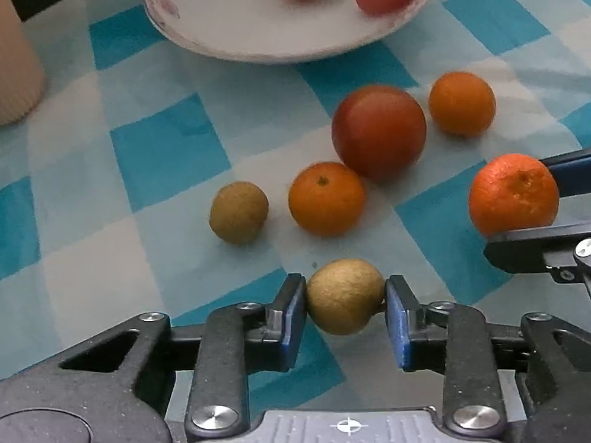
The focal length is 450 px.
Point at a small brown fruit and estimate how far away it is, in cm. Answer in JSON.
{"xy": [344, 306], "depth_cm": 13.5}
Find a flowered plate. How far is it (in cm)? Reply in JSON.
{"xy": [231, 21], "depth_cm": 24.3}
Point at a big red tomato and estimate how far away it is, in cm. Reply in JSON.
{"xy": [380, 131], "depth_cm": 17.4}
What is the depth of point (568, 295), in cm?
17.3
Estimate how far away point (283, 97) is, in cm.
22.3
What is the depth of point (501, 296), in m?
0.174
